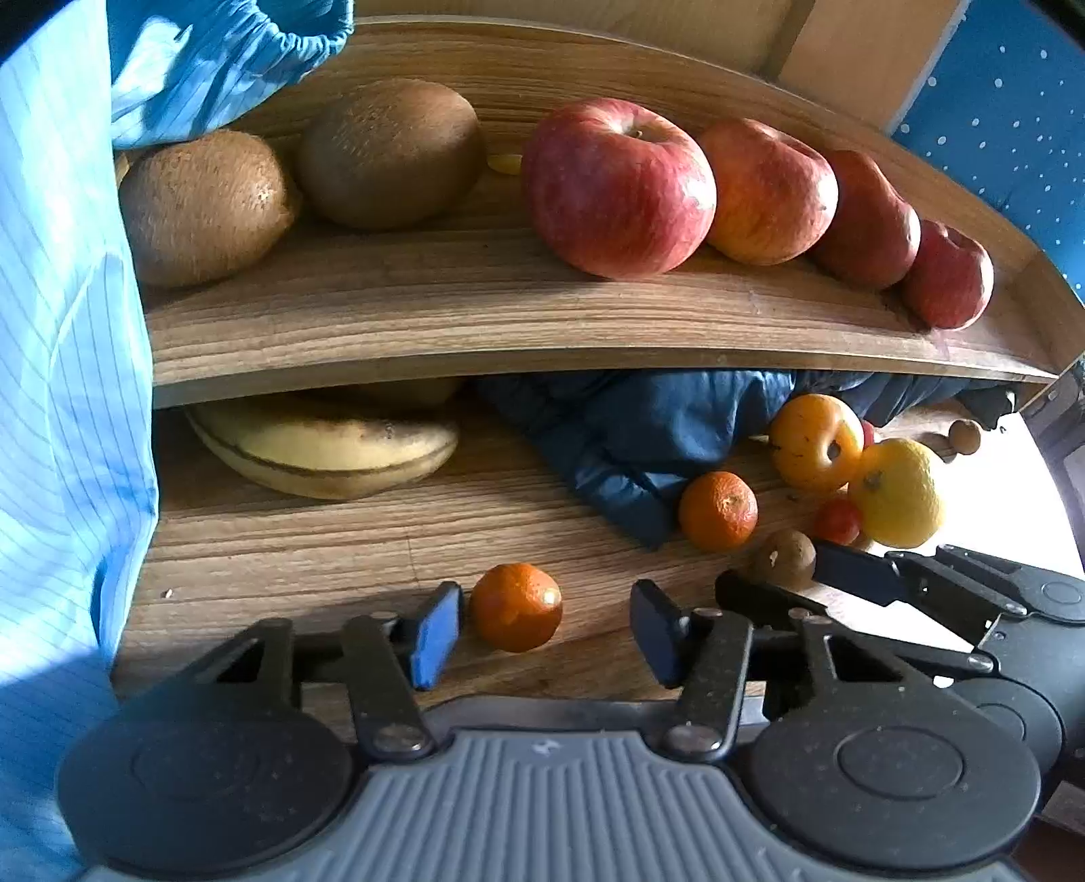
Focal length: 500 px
Does the round fruit @ (514, 598) measure under 59 mm across? (Y/N)
Y.

Across the image, toward the round fruit @ (514, 598), which way does the small brown nut-like fruit @ (785, 558) need to go? Left or right?
left

which direction does the yellow-orange apple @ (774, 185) need to be dragged to reach the round fruit @ (514, 598), right or left?
left

Relative to the photo, should the small brown nut-like fruit @ (785, 558) be pushed down or up so it arrives at the yellow-orange apple?
up

Which way, up or down in the image, would the round fruit @ (514, 598) have to slide to end up at the yellow-orange apple?
up

